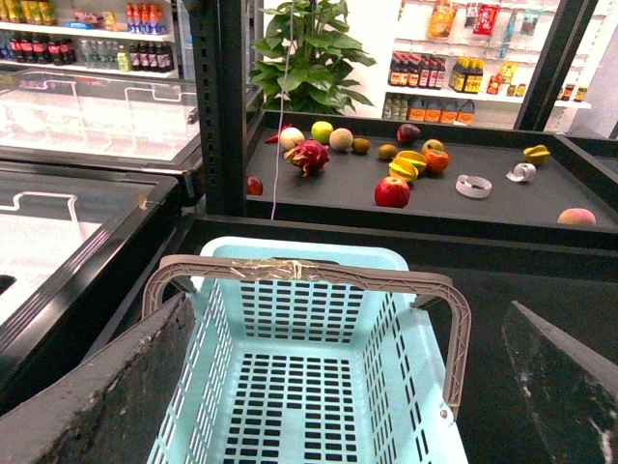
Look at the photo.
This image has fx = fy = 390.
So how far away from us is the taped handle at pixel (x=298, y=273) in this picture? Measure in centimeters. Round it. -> 33cm
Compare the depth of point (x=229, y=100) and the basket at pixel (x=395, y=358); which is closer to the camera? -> The basket at pixel (x=395, y=358)
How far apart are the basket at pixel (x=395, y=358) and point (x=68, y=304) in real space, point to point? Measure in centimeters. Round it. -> 42cm
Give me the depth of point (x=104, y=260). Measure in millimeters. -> 571mm
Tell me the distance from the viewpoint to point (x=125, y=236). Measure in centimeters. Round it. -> 63cm
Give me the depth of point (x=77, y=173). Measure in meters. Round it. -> 0.82m
